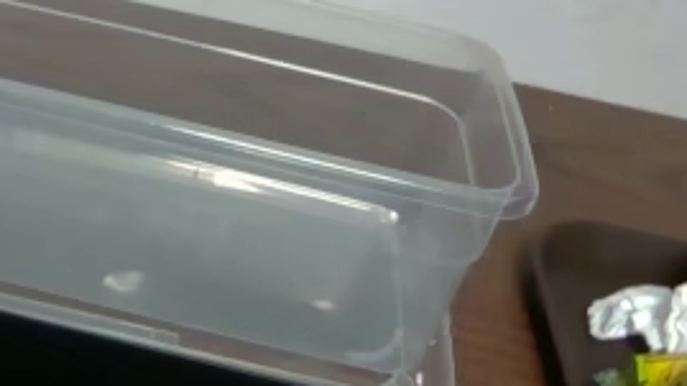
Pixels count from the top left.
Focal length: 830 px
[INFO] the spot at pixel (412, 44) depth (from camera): 37.5 centimetres
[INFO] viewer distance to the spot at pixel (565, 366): 36.5 centimetres
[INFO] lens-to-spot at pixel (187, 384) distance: 27.0 centimetres
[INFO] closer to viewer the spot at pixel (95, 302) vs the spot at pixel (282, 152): The spot at pixel (282, 152)
